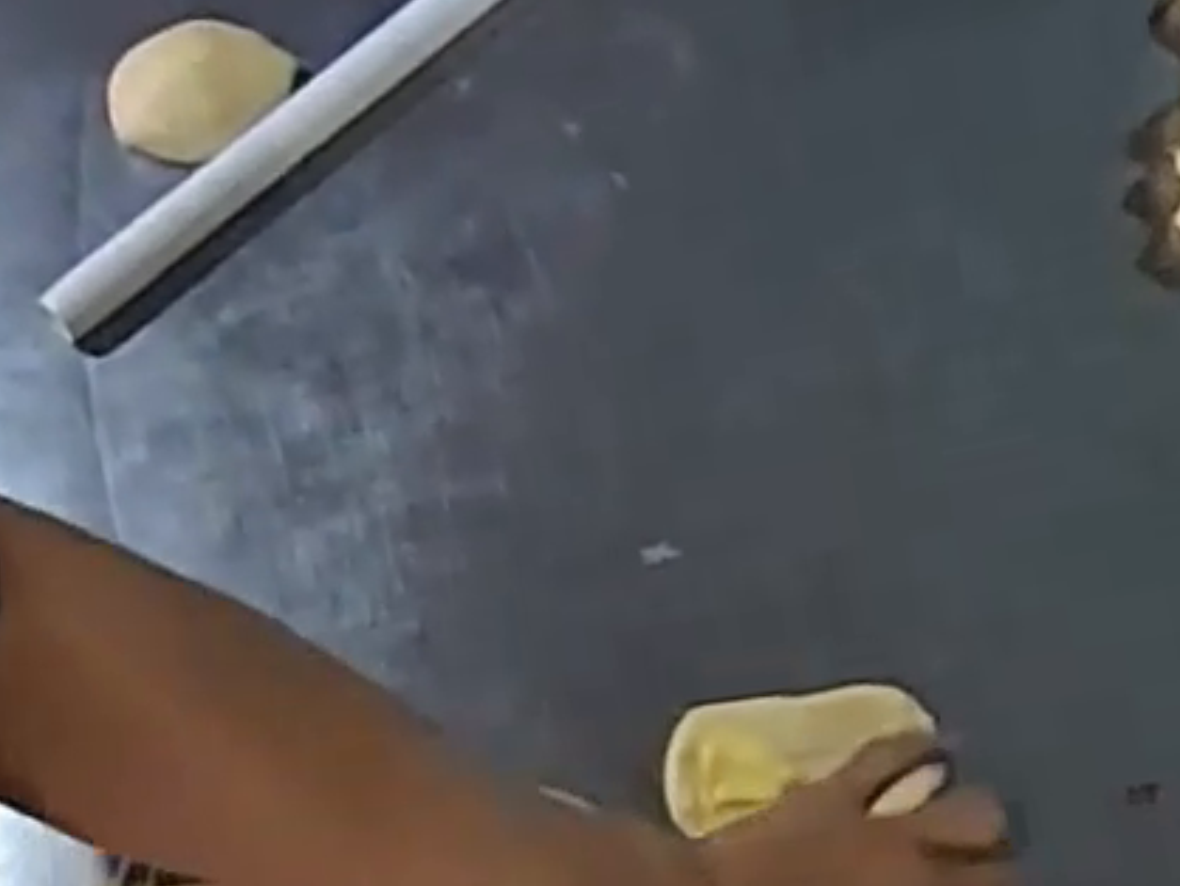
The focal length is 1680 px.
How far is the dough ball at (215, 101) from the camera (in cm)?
69.3
